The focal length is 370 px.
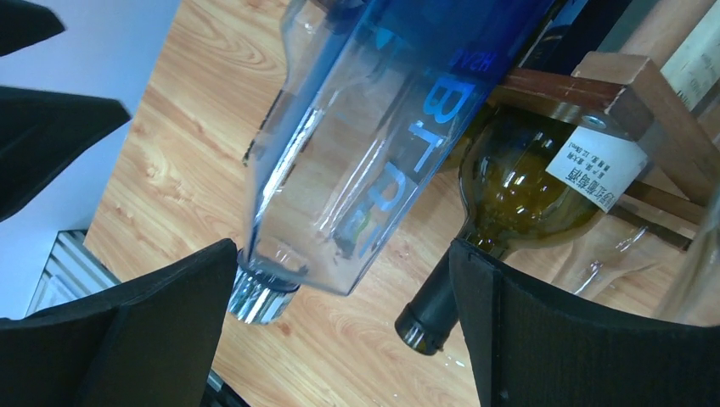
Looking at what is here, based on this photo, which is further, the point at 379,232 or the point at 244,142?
the point at 244,142

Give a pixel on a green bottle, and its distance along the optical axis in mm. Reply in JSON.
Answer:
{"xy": [519, 186], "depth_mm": 171}

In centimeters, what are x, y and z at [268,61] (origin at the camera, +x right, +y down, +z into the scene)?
(-10.3, -16.4, 42.6)

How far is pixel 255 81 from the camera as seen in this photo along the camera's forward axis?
433 millimetres

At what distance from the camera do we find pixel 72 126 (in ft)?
0.564

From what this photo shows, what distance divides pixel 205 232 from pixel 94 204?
252 mm

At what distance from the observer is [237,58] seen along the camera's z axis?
17.36 inches

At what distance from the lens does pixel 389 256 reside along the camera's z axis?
0.380 meters

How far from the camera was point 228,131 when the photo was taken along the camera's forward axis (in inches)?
17.64

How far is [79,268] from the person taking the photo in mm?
552

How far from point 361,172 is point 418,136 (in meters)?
0.027

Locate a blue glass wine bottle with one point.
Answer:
(374, 153)

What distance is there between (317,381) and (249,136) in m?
0.296

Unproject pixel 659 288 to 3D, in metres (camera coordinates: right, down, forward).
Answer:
(0.251, 0.073, 0.300)

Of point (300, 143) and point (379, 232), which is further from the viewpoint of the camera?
point (379, 232)

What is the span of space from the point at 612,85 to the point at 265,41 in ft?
1.318

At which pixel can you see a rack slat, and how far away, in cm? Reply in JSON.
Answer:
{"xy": [628, 93], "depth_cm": 10.0}

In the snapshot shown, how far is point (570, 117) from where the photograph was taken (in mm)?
128

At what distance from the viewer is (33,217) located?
52.3 cm

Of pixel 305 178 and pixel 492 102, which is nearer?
pixel 305 178
